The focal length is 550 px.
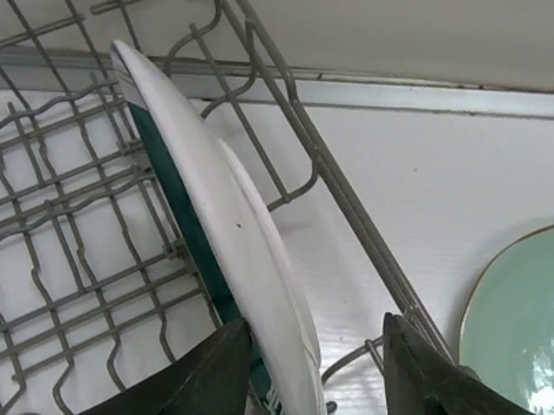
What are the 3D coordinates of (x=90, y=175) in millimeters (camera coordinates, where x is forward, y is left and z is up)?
(380, 123, 20)

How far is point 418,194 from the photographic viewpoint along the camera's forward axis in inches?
14.26

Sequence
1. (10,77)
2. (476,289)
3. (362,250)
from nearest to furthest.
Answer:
(476,289), (362,250), (10,77)

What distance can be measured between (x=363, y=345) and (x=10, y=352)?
0.677 ft

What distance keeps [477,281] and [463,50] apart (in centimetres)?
17.1

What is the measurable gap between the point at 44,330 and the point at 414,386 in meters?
0.294

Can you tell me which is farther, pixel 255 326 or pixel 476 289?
pixel 476 289

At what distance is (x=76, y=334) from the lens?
0.330 metres

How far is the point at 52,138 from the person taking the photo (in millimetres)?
394

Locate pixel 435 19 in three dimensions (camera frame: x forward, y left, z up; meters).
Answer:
(0.366, -0.106, 0.125)

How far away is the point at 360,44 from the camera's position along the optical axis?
0.392 m

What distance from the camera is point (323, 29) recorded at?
38.5cm

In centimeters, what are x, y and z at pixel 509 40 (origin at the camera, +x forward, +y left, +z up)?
(37.2, -16.1, 11.6)

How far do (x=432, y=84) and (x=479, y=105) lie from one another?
0.039 metres

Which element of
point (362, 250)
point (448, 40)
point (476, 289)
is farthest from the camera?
point (448, 40)

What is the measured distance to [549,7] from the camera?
1.135ft

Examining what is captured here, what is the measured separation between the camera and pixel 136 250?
352 mm

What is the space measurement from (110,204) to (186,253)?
64mm

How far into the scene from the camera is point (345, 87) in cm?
40.8

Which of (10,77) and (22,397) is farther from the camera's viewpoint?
(10,77)

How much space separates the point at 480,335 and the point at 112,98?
0.976 ft

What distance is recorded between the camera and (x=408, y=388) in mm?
93

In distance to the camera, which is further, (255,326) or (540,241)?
(540,241)
